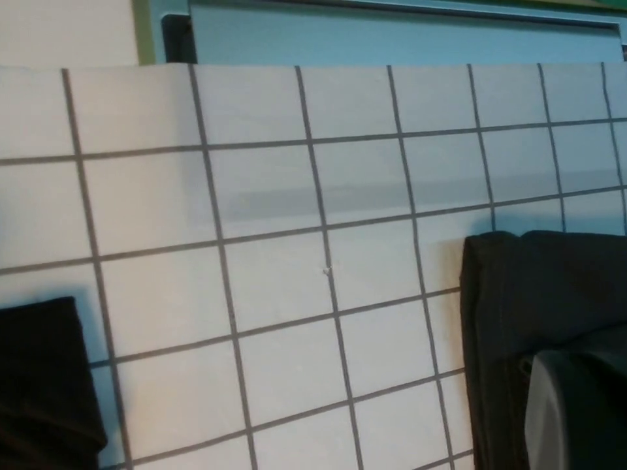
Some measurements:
Between the shirt seen at <622, 287> and the spot at <33, 70>, the one lying at greater depth is the shirt seen at <622, 287>.
Between the spot at <617, 40> and the tablecloth seen at <262, 196>, the one that lies farther from the camera is the spot at <617, 40>.
The spot at <473, 36> lies at roughly 12 inches from the camera.
